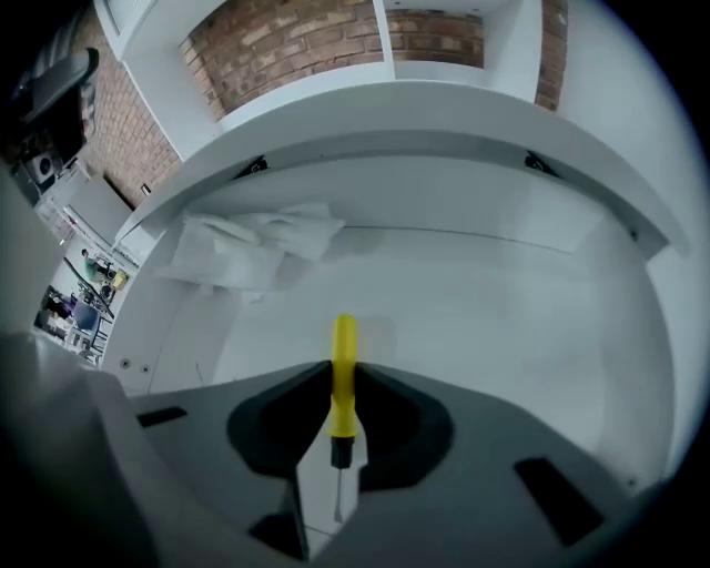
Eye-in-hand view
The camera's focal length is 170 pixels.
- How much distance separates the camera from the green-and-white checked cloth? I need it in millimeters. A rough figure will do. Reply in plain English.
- I'd need a view that shows the green-and-white checked cloth, and this one doesn't.
- The screwdriver is how far from the camera? I need it in millimeters. A rough figure will do. Reply in plain English.
- The screwdriver sits about 104mm away.
- How far do you reckon pixel x=199, y=254 is from pixel x=476, y=295? I need it in millimeters. A rough figure will do. Reply in plain English.
- It comes to 279mm.
- Do you see a crumpled white cloth anywhere? Answer yes or no.
- yes
- Checking: how far is pixel x=446, y=297 from pixel x=450, y=249? I need it in millimeters. A rough figure will do. Reply in plain English.
- My estimate is 48mm.
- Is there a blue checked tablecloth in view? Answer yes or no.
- no
- Find an open white drawer. Give the pixel, then the depth in millimeters.
- x=467, y=298, 118mm
